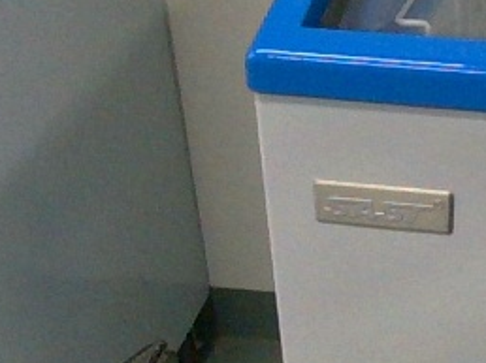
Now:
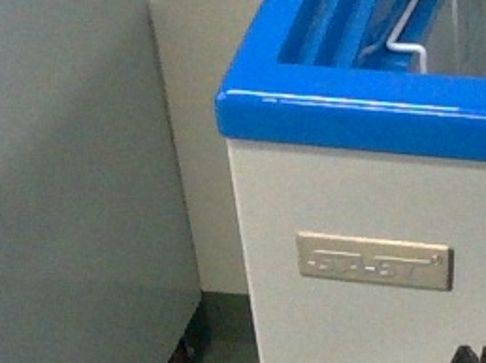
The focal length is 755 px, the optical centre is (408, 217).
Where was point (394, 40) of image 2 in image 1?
[402, 16]
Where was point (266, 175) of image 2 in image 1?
[289, 127]
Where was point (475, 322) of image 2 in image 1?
[471, 263]
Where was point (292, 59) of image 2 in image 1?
[315, 26]
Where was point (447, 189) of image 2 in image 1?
[449, 137]
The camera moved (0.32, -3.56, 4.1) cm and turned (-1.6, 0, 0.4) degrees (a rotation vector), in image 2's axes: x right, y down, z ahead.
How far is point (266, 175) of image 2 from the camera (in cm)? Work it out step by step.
In image 1: (289, 127)
Lens distortion: small
Without the rotation = (289, 127) rotated by (1.6, 0, -0.4) degrees = (288, 106)
Disparity in y = 106 - 175 = -69 px
Pixels from centre = 106 - 217 = -111 px
Depth = (focal length * move down - pixels from centre * move ahead) / disparity = (755 * (-3.56) - (-111) * 4.1) / (-69) = (-2687.8 - (-455.1)) / (-69) = -2232.7 / (-69) = 32.4 cm
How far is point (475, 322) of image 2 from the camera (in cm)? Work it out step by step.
In image 1: (471, 263)
Lens distortion: small
Without the rotation = (471, 263) rotated by (1.6, 0, -0.4) degrees = (471, 241)
Disparity in y = 241 - 322 = -81 px
Pixels from centre = 241 - 217 = 24 px
Depth = (focal length * move down - pixels from centre * move ahead) / disparity = (755 * (-3.56) - 24 * 4.1) / (-81) = (-2687.8 - 98.4) / (-81) = -2786.2 / (-81) = 34.4 cm
